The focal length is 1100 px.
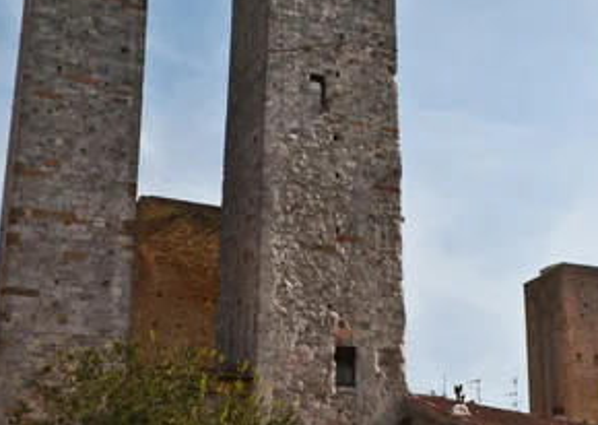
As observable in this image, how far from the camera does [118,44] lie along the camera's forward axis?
24598 millimetres

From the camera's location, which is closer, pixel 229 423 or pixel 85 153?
pixel 229 423

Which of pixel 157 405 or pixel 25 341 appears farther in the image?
pixel 25 341

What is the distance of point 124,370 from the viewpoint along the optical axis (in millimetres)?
18704

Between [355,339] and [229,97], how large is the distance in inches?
300

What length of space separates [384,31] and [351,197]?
4.58 metres

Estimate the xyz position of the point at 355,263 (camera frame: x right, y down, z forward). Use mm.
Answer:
(1311, 1163, 25272)

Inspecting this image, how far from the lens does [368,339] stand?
24869mm

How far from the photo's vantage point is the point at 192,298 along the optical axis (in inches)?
1147

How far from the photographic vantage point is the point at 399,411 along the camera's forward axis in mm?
24669

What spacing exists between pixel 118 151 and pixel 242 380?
562cm

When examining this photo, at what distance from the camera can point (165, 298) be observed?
2873 cm

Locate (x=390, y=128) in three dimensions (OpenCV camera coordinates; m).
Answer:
(2.23, -2.03, 26.62)

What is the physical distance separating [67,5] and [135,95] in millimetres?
2498

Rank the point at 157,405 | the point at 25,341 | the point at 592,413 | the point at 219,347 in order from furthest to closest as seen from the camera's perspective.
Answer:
the point at 592,413 > the point at 219,347 > the point at 25,341 > the point at 157,405

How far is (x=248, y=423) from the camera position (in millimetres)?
17694

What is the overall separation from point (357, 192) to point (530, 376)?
586 inches

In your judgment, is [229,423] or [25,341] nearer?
[229,423]

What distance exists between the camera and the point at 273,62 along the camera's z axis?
26.0m

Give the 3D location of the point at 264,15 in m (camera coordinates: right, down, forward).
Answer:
(-0.81, -4.76, 26.61)

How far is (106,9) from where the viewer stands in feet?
81.2

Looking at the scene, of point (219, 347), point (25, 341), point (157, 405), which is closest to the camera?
point (157, 405)

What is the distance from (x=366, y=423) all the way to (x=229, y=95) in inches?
370
